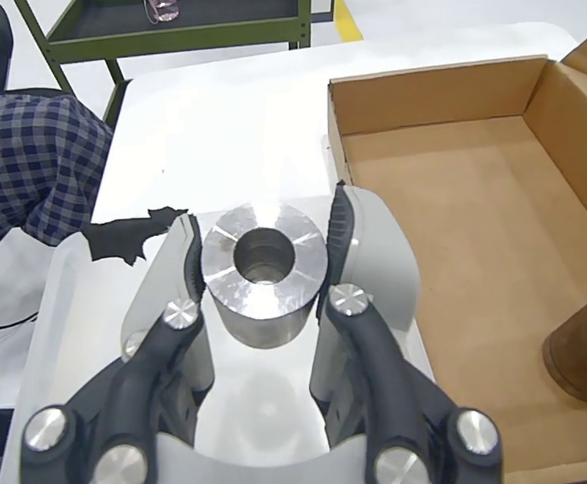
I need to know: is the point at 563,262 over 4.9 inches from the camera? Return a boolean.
True
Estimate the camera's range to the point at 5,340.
21.8 inches.
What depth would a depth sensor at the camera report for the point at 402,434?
2.6 inches.
